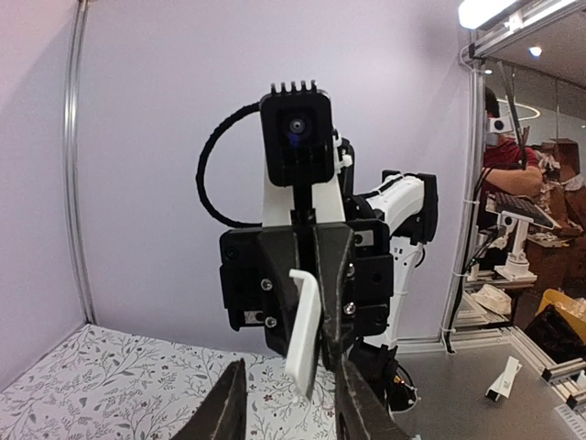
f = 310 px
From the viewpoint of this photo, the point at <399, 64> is 24 inches away.
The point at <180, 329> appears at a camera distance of 31 inches.
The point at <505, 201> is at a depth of 25 inches.
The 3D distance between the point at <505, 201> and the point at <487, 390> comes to 17 inches.
